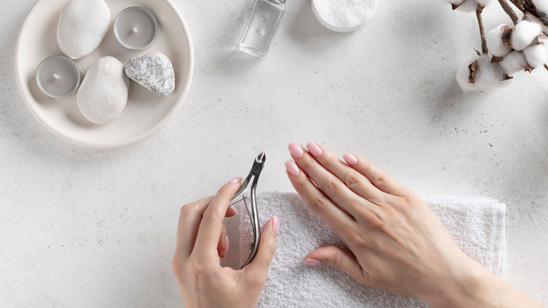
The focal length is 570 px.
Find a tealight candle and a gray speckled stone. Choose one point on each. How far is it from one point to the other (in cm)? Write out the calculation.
Tealight candle: at (58, 77), depth ≈ 49.2 cm
Gray speckled stone: at (152, 73), depth ≈ 47.9 cm
Difference in the image plane ≈ 8.5 cm
Depth difference = 49.2 - 47.9 = 1.3 cm
Straight-line distance = √(difference in the image plane² + depth difference²) = √(8.5² + 1.3²) = 8.6 cm
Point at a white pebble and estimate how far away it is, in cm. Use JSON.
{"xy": [103, 91], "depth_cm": 47.9}
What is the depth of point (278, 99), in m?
0.51
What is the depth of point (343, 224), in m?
0.46
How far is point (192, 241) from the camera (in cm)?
45.0
